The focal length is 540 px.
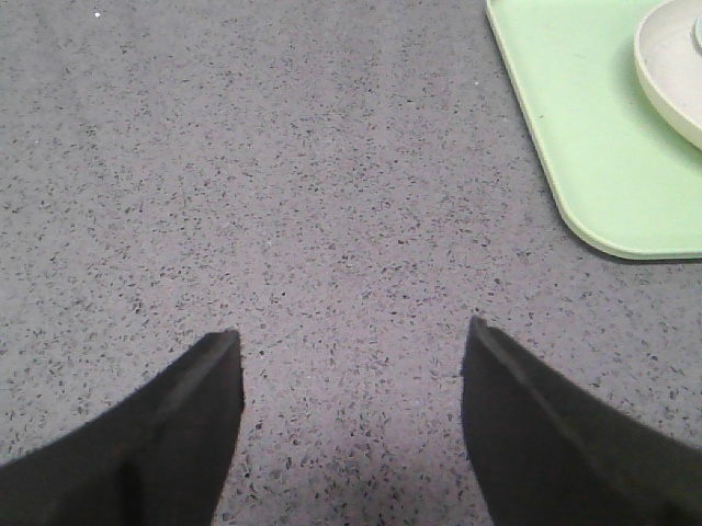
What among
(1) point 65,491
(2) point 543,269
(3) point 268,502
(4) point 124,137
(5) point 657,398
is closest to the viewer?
(1) point 65,491

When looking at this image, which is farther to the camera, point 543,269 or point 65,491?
point 543,269

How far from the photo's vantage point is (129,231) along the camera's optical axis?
289 mm

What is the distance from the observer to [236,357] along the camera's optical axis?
0.111 meters

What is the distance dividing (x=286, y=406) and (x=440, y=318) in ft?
0.274

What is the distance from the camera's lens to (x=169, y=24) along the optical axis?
407 millimetres

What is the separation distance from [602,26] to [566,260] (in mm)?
230

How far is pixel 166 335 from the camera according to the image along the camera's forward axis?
0.252m

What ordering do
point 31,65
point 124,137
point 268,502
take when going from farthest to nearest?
1. point 31,65
2. point 124,137
3. point 268,502

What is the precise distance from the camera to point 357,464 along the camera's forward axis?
0.219 meters

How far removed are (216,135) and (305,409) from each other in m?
0.184

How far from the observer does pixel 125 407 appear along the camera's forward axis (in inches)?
3.21

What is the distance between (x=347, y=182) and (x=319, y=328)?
0.096 metres

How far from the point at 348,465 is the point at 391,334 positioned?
0.203 ft

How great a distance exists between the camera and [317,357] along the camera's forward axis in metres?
0.247

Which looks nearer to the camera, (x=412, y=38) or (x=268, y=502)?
(x=268, y=502)

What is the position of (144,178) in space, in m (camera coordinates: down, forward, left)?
(-0.035, 0.312, 0.120)

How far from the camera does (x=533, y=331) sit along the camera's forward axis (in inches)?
10.17

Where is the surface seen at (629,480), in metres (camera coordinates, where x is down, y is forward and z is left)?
(0.029, 0.064, -0.033)

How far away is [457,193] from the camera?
311 millimetres

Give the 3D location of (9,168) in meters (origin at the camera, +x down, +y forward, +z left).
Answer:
(-0.041, 0.315, 0.199)

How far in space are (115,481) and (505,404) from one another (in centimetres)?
6.3

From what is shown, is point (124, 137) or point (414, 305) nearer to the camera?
point (414, 305)
